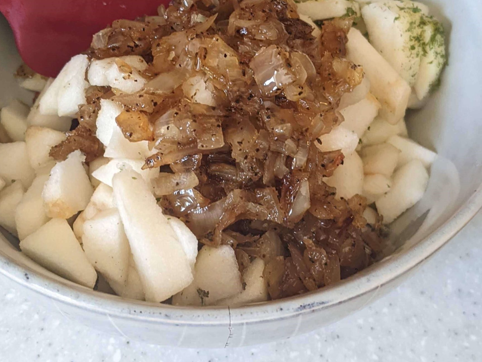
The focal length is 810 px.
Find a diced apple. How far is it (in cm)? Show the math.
Location: (150, 239)
Edge pixels: (123, 170), (173, 294)
Size in pixels = √((173 − 123)² + (294 − 170)²) = 134 px
True size ≈ 4.0 cm
Depth = focal length × true size / size in pixels = 810 × 4.0 / 134 = 24.2 cm
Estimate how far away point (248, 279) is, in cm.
24.8
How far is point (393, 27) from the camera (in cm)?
29.2
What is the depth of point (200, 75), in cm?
26.1
